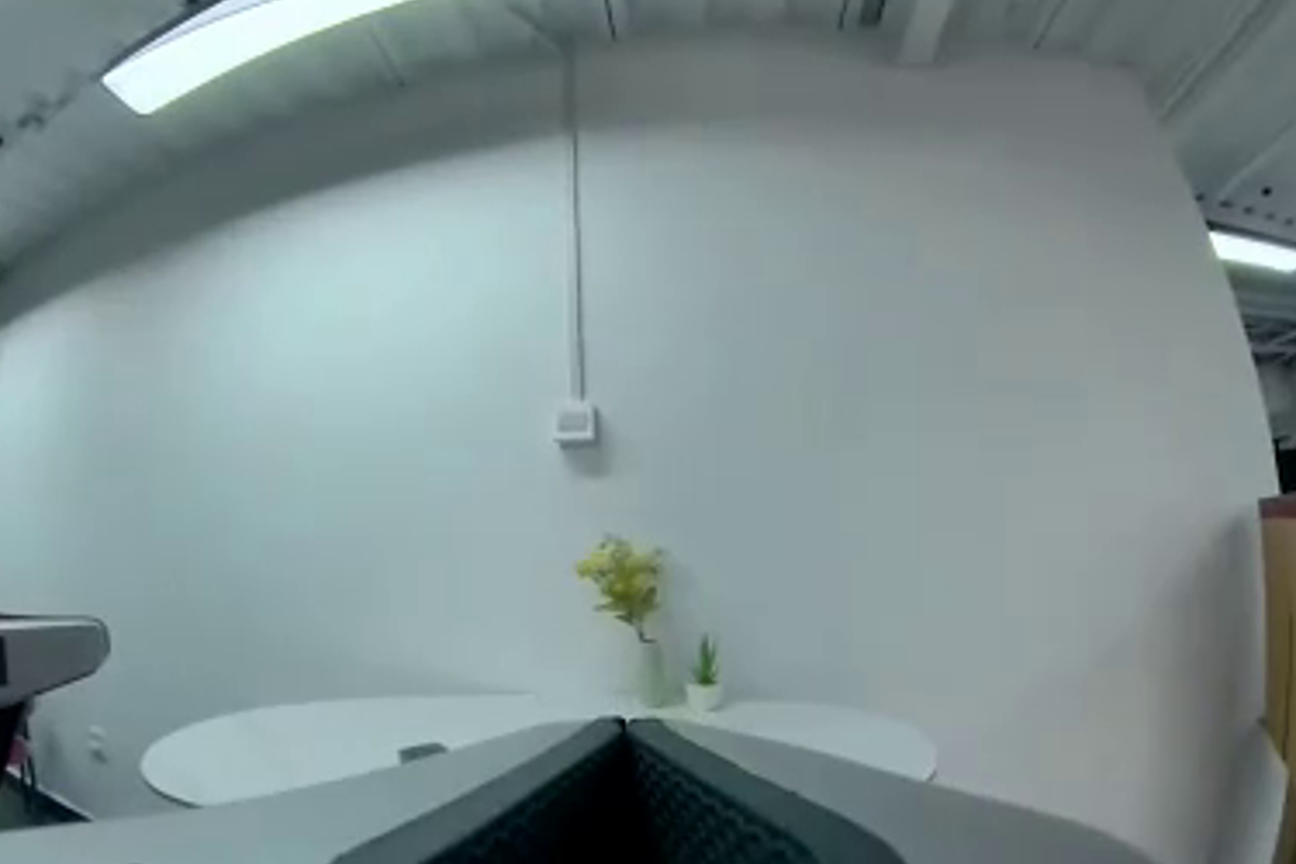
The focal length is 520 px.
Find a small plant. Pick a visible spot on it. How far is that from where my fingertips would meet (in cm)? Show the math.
Where the fingertips would meet: pixel (599, 701), depth: about 10.7 cm
Small plant: pixel (627, 575), depth: about 96.3 cm
Forward = object depth - fingertip depth = 96.3 - 10.7 = 85.6 cm
Right of the fingertips: about -0.1 cm
Down from the fingertips: about 17.0 cm
Total distance = sqrt(forward^2 + right^2 + down^2) = sqrt(85.6^2 + (-0.1)^2 + 17.0^2) = 87.3 cm
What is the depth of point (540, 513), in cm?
114.0
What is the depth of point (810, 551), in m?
1.048
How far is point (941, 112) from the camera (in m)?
1.236
